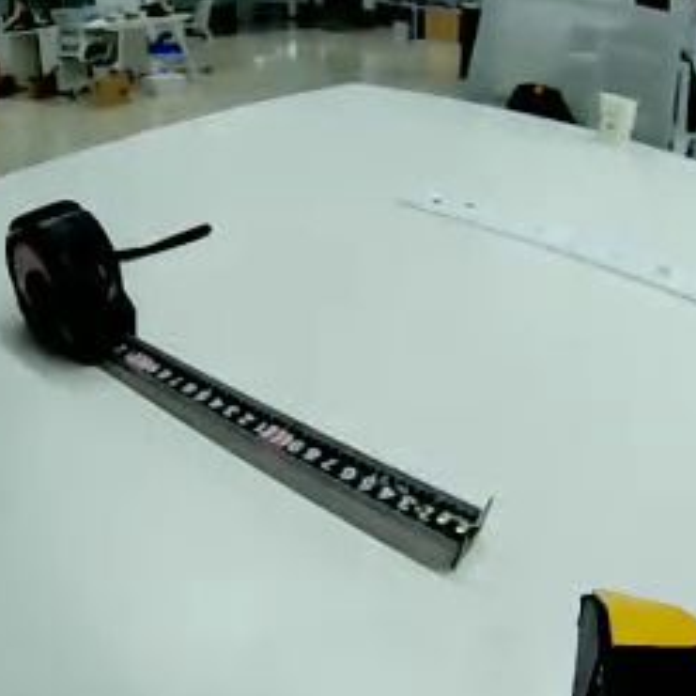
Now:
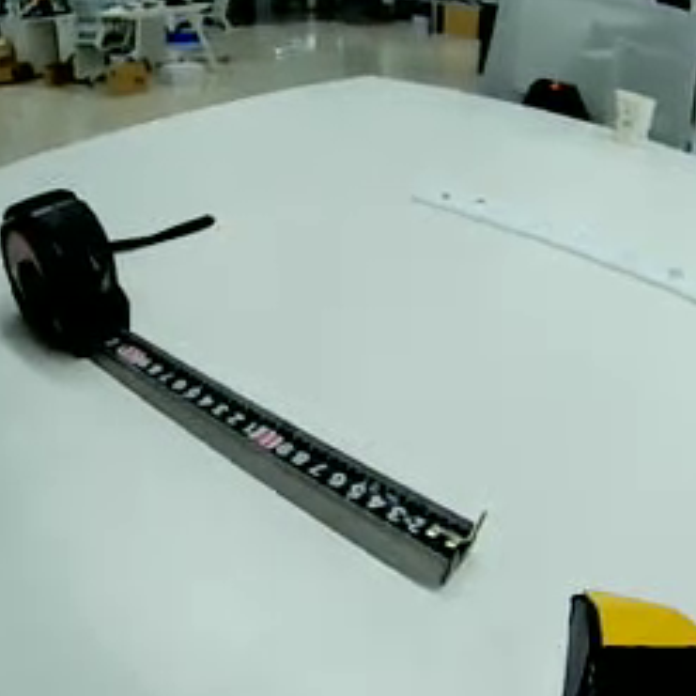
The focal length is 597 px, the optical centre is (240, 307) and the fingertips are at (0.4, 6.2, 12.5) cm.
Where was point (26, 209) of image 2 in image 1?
[33, 220]
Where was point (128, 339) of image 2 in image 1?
[135, 346]
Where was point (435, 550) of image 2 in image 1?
[445, 536]
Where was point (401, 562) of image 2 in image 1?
[412, 548]
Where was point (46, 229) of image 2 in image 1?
[54, 240]
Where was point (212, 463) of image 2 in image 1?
[222, 462]
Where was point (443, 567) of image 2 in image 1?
[453, 552]
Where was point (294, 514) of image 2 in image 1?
[304, 508]
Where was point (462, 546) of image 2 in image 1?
[470, 531]
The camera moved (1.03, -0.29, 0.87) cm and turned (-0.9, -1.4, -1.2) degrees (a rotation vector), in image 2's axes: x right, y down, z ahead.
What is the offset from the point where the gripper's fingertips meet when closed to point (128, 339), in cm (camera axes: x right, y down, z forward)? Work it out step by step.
In image 1: (135, 346)
Lens distortion: small
With the camera's turn undone = (135, 346) rotated by (0.9, 1.4, 1.2) degrees = (149, 334)
Parallax in x = 149 - 128 = 21 px
Pixels from centre = 149 - 240 = -91 px
Depth = (focal length * move right - pixels from centre * move ahead) / parallax = (597 * 1.03 - (-91) * 0.87) / 21 = (614.91 - (-79.17)) / 21 = 694.08 / 21 = 33.1 cm
Right of the camera = (x - centre x) * depth / focal length = (128 - 240) * 33.1 / 597 = -6.2 cm
Down from the camera = (y - centre y) * depth / focal length = (339 - 307) * 33.1 / 597 = 1.8 cm
Offset = (right, down, depth) - fingertips = (-6.2, 1.8, 33.1) - (0.4, 6.2, 12.5) = (-6.6, -4.4, 20.6) cm
Between the fingers? no
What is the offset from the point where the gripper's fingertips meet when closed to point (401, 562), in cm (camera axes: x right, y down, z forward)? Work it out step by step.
In image 1: (412, 548)
Lens distortion: large, but it mostly cancels out here
With the camera's turn undone = (412, 548) rotated by (0.9, 1.4, 1.2) degrees = (422, 543)
Parallax in x = 422 - 401 = 21 px
Pixels from centre = 422 - 240 = 182 px
Depth = (focal length * move right - pixels from centre * move ahead) / parallax = (597 * 1.03 - 182 * 0.87) / 21 = (614.91 - 158.34) / 21 = 456.57 / 21 = 21.7 cm
Right of the camera ≈ 6.5 cm
Down from the camera ≈ 10.2 cm
Offset = (right, down, depth) - fingertips = (6.5, 10.2, 21.7) - (0.4, 6.2, 12.5) = (6.1, 4.0, 9.2) cm
Between the fingers? no
